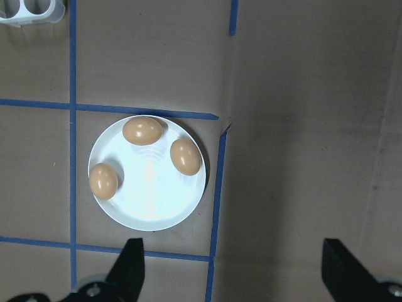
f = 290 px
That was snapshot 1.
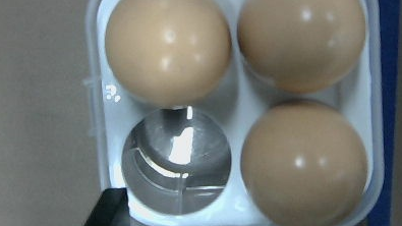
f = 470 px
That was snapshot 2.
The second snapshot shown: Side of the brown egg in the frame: right.
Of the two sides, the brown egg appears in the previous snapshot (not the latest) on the left.
